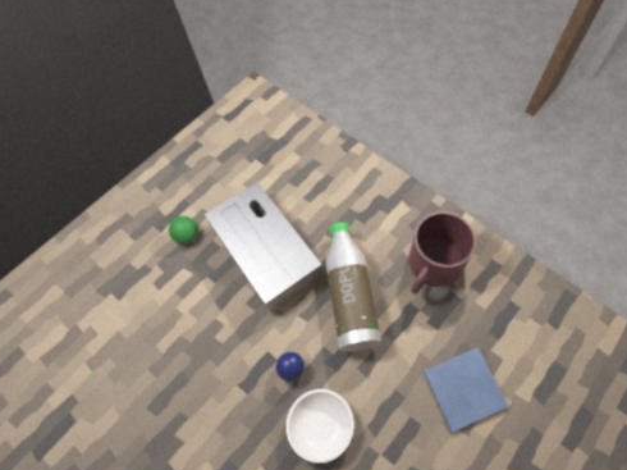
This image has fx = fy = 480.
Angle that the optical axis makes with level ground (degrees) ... 64
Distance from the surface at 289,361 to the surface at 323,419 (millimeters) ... 89
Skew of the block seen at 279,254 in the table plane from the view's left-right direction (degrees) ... 55
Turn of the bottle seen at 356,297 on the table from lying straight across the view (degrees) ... 82
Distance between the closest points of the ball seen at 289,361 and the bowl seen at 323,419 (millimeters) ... 23
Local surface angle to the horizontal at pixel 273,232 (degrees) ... 0
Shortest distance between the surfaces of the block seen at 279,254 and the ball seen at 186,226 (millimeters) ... 18
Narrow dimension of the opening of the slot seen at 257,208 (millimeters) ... 16
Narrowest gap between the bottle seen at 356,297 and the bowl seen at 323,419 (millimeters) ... 54
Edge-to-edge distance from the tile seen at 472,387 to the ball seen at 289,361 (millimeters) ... 165
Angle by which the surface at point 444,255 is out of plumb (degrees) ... 90
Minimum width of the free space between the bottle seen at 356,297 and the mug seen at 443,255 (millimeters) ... 55
